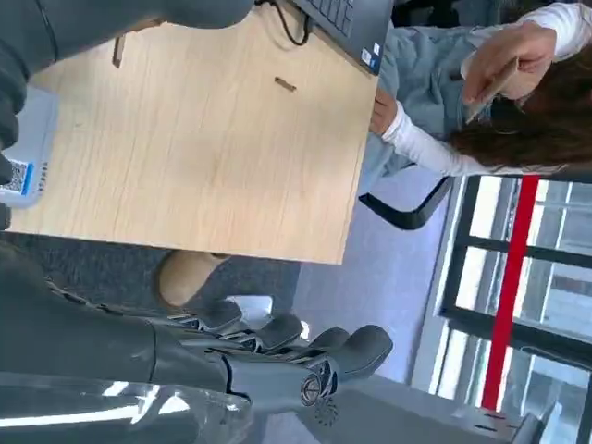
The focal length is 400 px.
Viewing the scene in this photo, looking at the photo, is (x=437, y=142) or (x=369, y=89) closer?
(x=369, y=89)

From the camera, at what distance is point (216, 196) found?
1.422 ft

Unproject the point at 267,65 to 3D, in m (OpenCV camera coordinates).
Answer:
(-0.033, -0.181, 0.461)

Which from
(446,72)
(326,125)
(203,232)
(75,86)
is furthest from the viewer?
(446,72)

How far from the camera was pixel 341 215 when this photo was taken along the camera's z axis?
0.636 meters

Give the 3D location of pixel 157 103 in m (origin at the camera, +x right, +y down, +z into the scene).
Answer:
(-0.127, -0.109, 0.361)

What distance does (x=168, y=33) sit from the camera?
13.97 inches

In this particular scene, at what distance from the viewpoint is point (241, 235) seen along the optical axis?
1.539 feet

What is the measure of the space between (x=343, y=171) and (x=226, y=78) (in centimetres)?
26.4

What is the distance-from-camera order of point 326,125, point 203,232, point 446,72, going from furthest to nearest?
point 446,72 → point 326,125 → point 203,232

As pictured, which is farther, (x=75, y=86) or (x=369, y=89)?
(x=369, y=89)

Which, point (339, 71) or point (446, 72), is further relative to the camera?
point (446, 72)

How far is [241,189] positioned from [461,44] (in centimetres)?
73.7

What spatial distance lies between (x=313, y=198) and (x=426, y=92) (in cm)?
53.8

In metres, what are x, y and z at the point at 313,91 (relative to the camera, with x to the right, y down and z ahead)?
(0.022, -0.175, 0.536)

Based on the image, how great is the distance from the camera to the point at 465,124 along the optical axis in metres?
0.979

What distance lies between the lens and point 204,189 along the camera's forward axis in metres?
0.420

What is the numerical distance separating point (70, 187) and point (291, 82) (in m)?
0.295

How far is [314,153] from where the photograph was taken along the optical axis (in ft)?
1.841

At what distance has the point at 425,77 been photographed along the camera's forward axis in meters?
0.938

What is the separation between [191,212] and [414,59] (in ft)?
2.474

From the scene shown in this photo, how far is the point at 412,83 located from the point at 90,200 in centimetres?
81.8

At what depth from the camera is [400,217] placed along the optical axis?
41.97 inches
